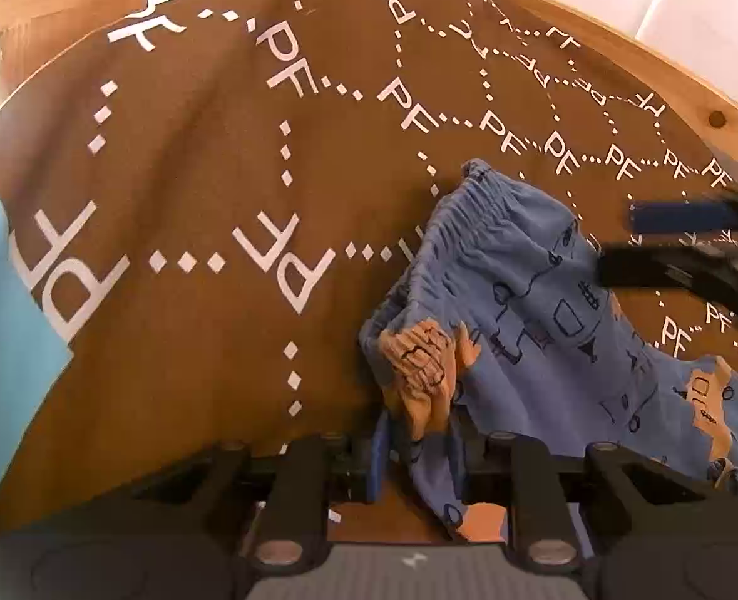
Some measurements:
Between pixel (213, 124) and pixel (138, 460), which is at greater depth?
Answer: pixel (213, 124)
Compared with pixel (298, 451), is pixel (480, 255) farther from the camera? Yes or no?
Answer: yes
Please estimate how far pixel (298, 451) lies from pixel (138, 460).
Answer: 41 millimetres
